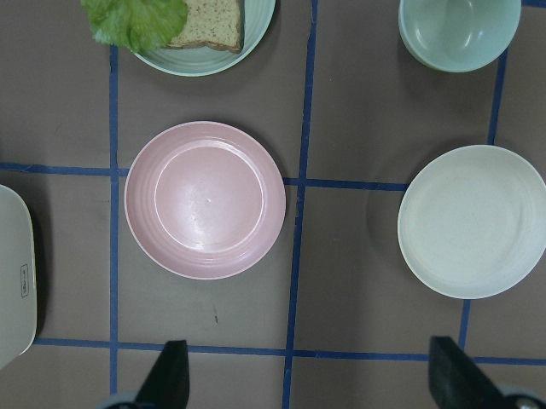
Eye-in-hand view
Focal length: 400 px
Prompt: Give me the fingertip distance to the plate at pixel (x=473, y=213).
Response: Roughly 44.4cm.

